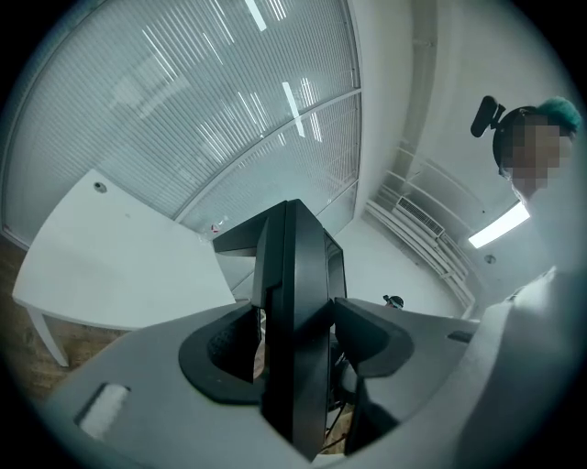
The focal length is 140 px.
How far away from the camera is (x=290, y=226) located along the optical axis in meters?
0.107

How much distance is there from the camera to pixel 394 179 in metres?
2.306

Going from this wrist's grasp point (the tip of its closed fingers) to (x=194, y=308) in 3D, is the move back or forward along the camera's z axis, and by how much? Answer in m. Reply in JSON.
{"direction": "forward", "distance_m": 0.310}

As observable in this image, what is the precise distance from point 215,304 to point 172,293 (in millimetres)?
204

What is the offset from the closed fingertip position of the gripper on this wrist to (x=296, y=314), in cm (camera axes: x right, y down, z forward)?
(-0.7, 0.4, -2.1)

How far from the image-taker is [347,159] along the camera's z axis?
4.363 feet

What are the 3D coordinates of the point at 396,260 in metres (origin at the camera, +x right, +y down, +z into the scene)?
(2.074, 0.557, 2.421)

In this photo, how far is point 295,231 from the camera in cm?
10.5

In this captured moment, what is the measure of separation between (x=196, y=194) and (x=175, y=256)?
356 millimetres

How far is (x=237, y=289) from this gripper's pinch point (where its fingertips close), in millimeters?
1854

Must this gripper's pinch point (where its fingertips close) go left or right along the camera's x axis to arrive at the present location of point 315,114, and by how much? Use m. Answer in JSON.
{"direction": "right", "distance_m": 0.137}

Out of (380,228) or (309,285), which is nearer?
(309,285)

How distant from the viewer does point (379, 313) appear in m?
0.071

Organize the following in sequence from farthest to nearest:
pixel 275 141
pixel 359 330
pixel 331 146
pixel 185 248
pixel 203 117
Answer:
pixel 331 146 → pixel 275 141 → pixel 185 248 → pixel 203 117 → pixel 359 330

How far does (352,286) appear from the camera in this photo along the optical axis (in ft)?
7.589

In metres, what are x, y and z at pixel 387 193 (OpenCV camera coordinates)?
(1.948, -0.835, 2.534)

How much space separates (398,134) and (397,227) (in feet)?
5.311

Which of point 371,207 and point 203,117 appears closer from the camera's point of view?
point 203,117

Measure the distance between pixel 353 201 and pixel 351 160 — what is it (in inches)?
34.88

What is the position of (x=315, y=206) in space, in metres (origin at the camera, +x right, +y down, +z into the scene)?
(0.230, -0.304, 1.535)

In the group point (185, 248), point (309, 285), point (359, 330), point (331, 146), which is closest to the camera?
point (359, 330)

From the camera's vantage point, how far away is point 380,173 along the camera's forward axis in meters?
2.043

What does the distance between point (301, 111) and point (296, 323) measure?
1.021m

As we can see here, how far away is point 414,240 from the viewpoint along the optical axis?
205.3 cm

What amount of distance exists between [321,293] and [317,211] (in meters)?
1.576

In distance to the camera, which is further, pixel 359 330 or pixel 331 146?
pixel 331 146

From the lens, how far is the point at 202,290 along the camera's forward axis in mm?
518
